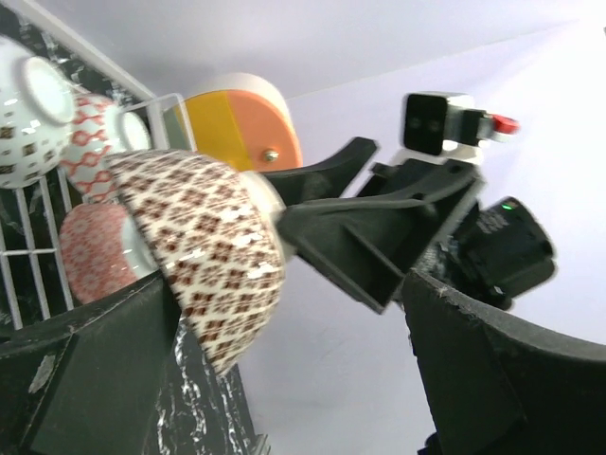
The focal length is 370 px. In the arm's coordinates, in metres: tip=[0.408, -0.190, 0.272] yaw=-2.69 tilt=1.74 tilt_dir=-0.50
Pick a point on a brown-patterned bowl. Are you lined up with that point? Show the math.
Brown-patterned bowl: at (218, 250)
Going straight down, the gripper lands at: (264, 284)
Offset right in the picture ≈ -0.021 m
Offset up in the picture ≈ -0.012 m, ignoring height (the point only appears above the landing spot because of the viewpoint)
Picture right, in the arm's axes = (cos(yaw), sin(yaw)) = (cos(-2.69), sin(-2.69)) = (-0.900, -0.436)
Picture up, in the arm's axes = (-sin(yaw), cos(yaw)) = (0.436, -0.900)
Move = offset right × picture right + offset up × picture up = -0.021 × (-0.900, -0.436) + (-0.012) × (0.436, -0.900) = (0.014, 0.020) m
New position = tip + move = (0.408, -0.190) + (0.014, 0.020) = (0.422, -0.170) m
Distance to move = √(0.014² + 0.020²) = 0.024 m
Lined up (within 0.02 m)? 0.024 ≥ 0.02, so no
